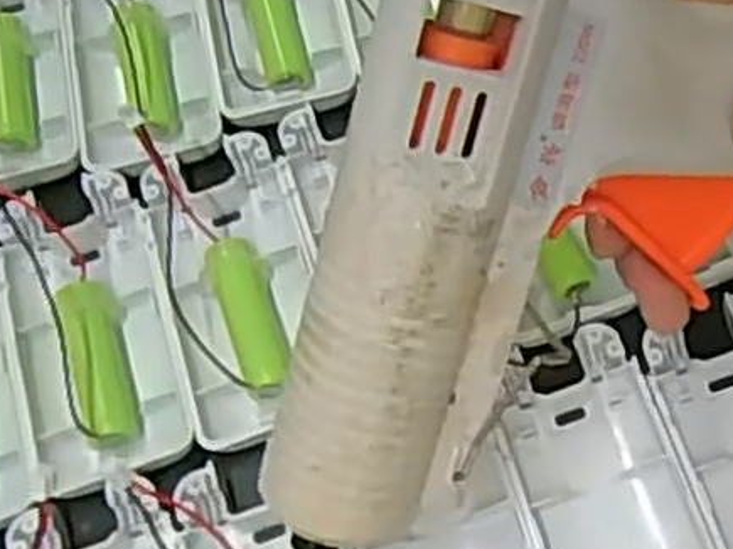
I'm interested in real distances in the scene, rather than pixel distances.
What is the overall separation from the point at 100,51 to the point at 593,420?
20.3 centimetres

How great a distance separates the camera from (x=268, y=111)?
0.374 m

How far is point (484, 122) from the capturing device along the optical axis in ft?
0.809

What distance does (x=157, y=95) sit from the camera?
0.381m

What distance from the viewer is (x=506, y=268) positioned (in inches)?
10.36

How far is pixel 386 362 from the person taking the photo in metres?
0.259

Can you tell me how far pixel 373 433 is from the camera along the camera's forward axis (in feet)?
0.872

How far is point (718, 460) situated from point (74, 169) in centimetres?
21.8

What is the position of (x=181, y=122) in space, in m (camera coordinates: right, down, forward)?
(-0.059, -0.050, 0.385)

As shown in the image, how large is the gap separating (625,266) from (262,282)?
0.119 m

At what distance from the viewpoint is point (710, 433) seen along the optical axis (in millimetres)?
325

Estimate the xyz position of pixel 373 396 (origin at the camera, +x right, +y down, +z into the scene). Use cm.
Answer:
(0.2, 2.7, 26.2)

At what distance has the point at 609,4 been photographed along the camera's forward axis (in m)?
0.243

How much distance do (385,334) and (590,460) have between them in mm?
102

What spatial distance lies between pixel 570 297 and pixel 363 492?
98 mm

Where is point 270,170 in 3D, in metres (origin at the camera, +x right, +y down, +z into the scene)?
(-0.029, -0.033, 0.366)

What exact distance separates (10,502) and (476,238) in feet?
0.552

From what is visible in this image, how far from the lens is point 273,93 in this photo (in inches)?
14.83
